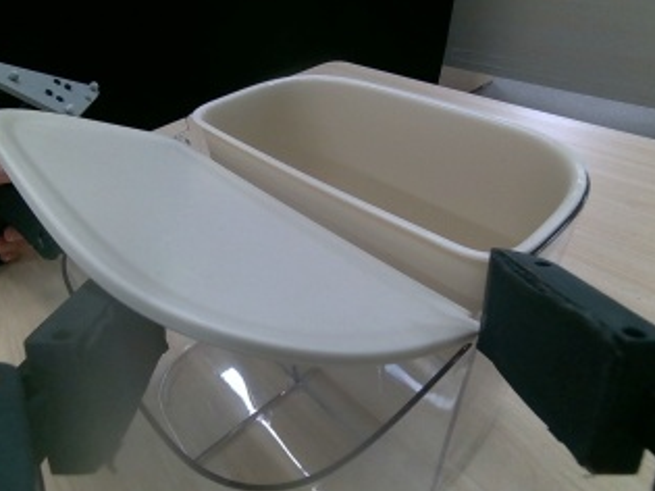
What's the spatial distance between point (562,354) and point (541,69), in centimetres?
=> 190.0 cm
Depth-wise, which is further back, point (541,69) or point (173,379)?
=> Point (541,69)
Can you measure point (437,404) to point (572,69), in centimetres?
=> 183.4 cm
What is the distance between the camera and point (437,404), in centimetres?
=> 11.8 cm
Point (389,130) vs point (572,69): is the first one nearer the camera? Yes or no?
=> Yes
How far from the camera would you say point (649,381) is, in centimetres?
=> 7.1 cm
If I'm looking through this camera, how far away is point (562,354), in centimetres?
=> 7.9 cm
